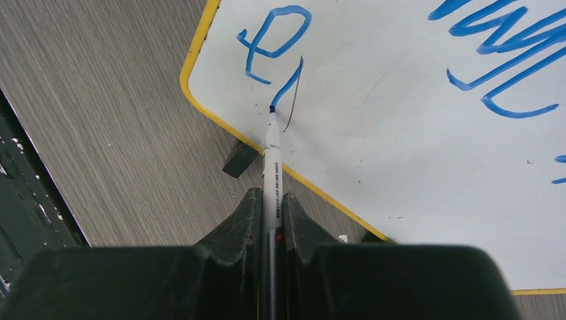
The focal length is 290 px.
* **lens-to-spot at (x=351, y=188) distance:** 0.205 meters
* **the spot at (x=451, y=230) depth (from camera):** 0.199 meters
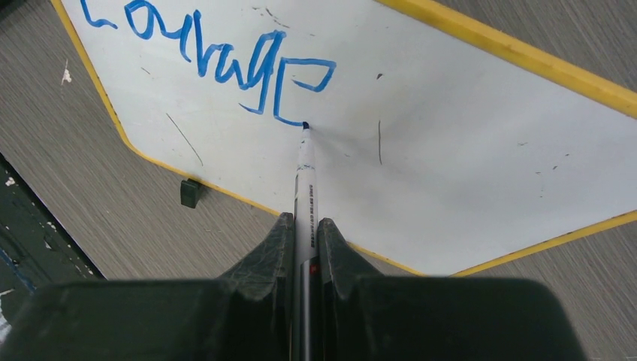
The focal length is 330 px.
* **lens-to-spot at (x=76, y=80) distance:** 0.295 meters
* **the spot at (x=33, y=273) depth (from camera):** 0.321 meters
